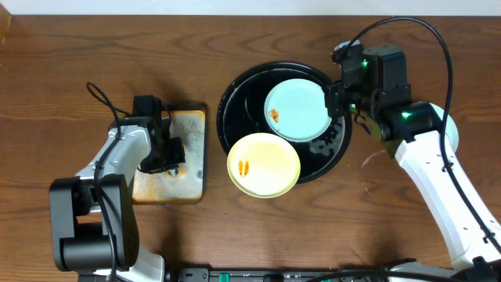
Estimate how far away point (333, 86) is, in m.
0.65
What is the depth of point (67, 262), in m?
0.46
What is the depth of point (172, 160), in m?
0.82
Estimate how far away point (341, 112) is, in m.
0.68
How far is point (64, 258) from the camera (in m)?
0.46
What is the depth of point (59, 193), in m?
0.46
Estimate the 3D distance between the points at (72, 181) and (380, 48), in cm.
49.9
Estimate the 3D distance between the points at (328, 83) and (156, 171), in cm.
43.8
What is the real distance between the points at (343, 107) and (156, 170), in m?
0.44
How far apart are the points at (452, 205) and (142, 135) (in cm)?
48.1
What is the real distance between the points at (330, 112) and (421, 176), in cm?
22.7
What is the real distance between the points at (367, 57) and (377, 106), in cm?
8.0
